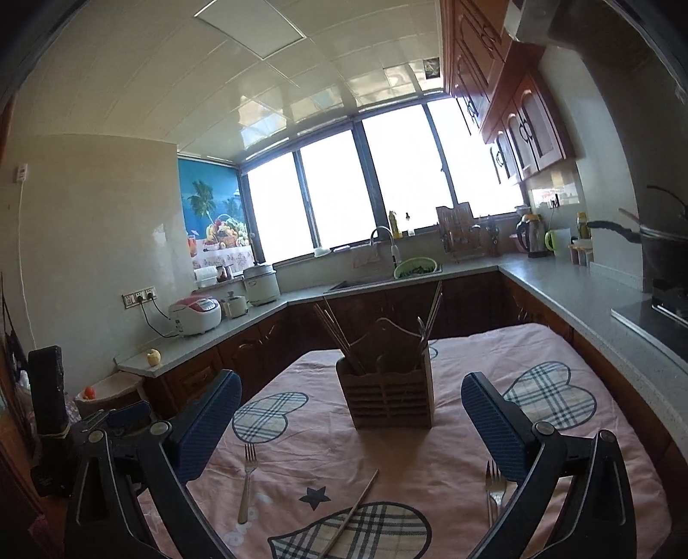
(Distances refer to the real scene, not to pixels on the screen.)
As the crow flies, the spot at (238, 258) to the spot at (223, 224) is 0.37m.
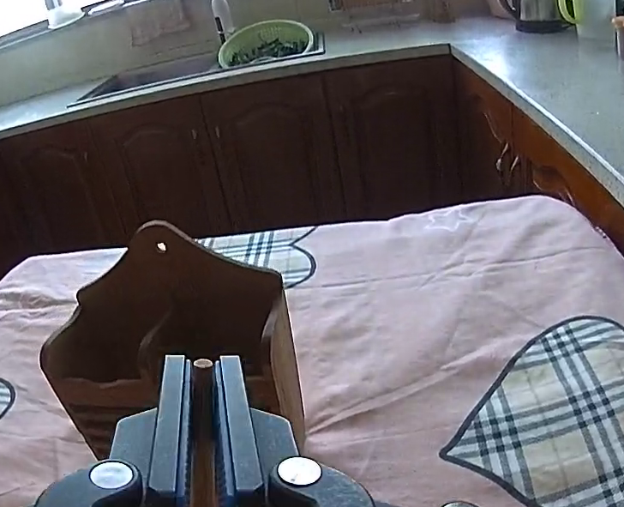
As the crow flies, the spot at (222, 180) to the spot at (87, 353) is 1.26m.
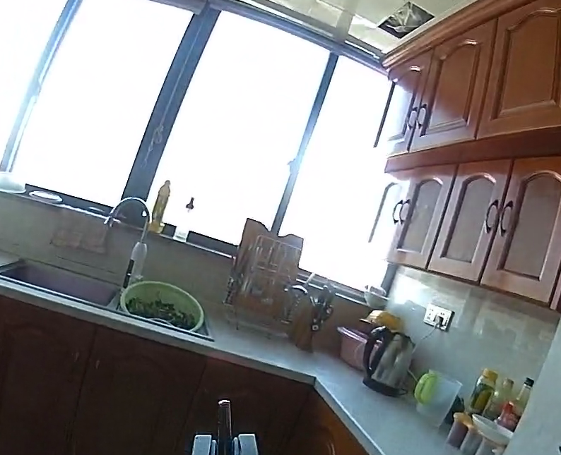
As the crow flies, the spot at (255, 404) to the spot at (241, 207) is 1.02m.
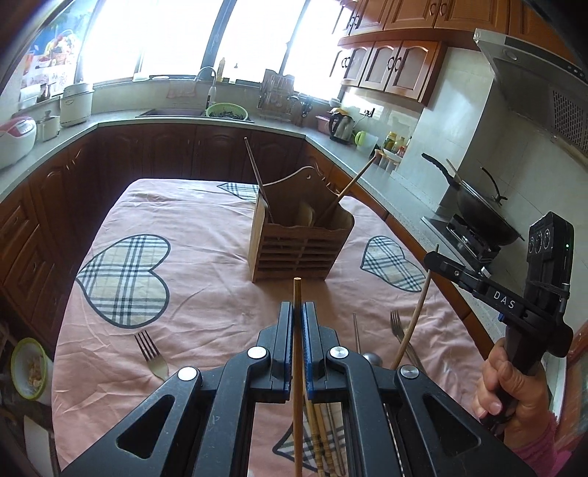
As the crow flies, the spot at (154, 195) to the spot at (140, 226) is 0.13m.
